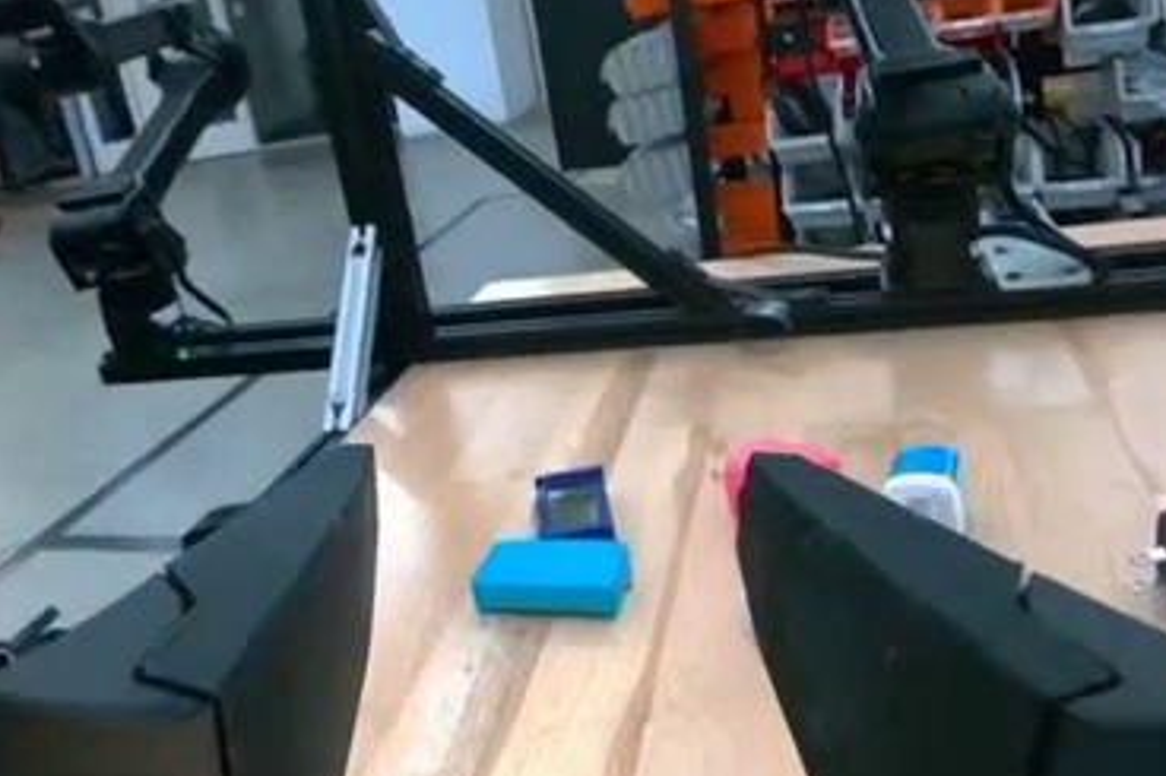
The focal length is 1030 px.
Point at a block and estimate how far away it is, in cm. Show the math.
Pixel: (552, 578)
Edge pixels: (473, 578), (628, 578)
Size in the image = 628 − 473 = 155 px
True size ≈ 6.6 cm
Depth = focal length × true size ÷ size in the image = 1030 × 6.6 ÷ 155 = 43.9 cm
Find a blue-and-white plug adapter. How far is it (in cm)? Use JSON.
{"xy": [926, 476], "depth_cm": 41.5}
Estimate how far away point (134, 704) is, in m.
0.056
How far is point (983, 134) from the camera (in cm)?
57.4
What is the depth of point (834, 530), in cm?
8.2
